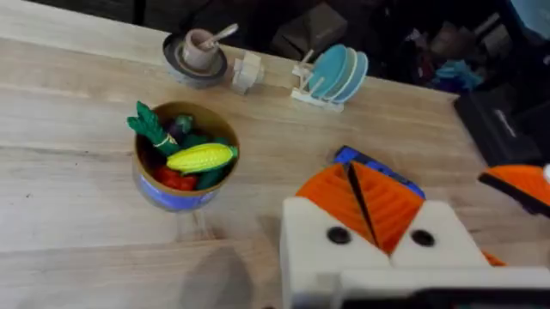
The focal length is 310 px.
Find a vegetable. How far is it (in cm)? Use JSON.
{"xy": [204, 157], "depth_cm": 41.0}
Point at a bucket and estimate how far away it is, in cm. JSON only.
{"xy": [174, 200], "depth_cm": 41.6}
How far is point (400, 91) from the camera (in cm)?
84.8
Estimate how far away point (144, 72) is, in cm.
56.5
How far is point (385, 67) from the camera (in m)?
2.54
